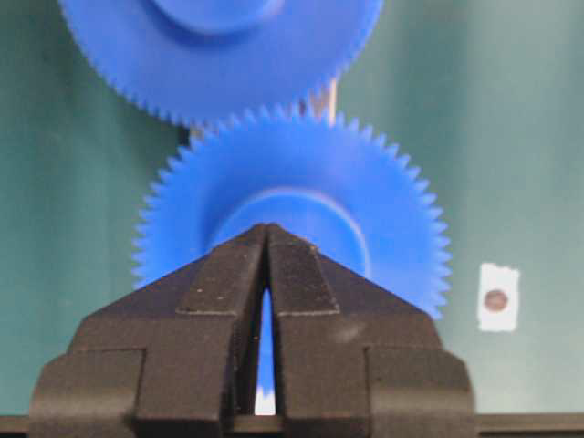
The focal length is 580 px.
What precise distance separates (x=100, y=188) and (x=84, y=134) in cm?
2.6

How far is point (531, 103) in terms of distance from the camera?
0.256 metres

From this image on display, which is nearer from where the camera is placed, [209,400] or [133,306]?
[209,400]

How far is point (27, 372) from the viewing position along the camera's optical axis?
0.275 metres

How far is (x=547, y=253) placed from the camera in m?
0.259

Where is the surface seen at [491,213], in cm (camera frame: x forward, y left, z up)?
(26.0, -9.4, 0.0)

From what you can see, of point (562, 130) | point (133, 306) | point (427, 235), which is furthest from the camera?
point (562, 130)

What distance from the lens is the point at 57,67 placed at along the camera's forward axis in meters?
0.270

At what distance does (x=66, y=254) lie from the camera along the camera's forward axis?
273mm

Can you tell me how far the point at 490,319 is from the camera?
0.260 metres

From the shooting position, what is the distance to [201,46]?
20.9 centimetres

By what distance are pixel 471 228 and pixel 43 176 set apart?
0.199 m

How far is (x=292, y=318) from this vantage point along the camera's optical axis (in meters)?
0.095

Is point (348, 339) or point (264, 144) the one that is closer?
point (348, 339)

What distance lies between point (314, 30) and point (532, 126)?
11.5 centimetres

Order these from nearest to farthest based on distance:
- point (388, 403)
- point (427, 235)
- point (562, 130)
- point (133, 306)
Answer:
point (388, 403)
point (133, 306)
point (427, 235)
point (562, 130)

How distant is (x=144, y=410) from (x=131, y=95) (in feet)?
0.521

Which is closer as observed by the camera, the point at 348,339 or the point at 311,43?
the point at 348,339

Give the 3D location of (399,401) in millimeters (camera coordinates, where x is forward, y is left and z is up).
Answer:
(73, -15, -23)

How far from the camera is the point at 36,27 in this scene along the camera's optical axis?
268mm

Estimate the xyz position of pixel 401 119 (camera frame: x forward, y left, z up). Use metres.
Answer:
(0.259, -0.054, 0.043)

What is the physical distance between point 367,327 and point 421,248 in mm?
113

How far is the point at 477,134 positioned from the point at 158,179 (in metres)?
0.146
